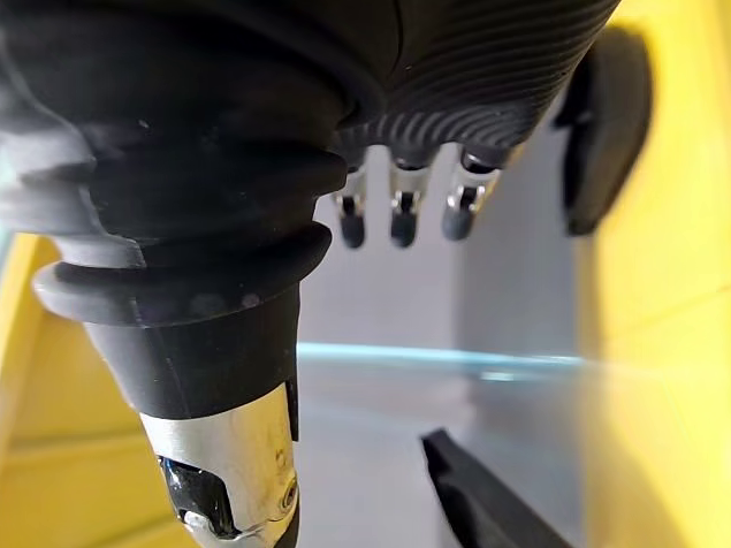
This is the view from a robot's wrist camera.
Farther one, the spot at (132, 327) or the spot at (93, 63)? the spot at (132, 327)
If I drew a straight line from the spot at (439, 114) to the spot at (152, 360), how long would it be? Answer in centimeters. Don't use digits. nine centimetres
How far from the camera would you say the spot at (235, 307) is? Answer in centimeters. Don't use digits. six centimetres
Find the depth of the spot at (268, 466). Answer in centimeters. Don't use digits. nine centimetres
